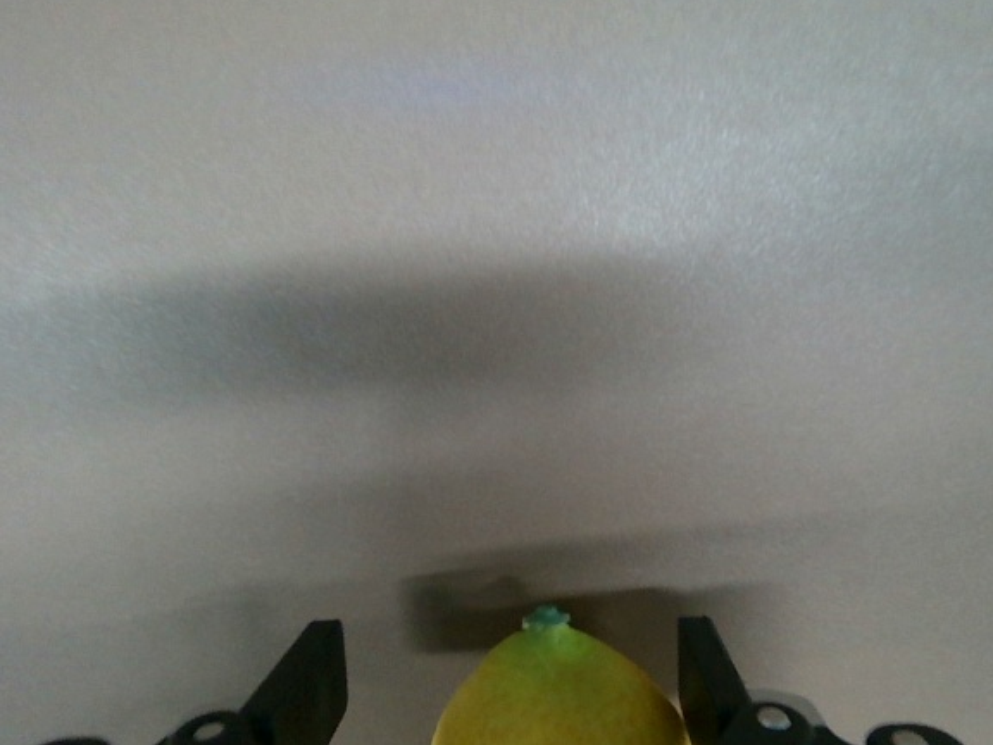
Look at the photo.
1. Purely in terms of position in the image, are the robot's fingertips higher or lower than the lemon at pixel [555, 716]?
Higher
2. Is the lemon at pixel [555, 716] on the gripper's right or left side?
Right
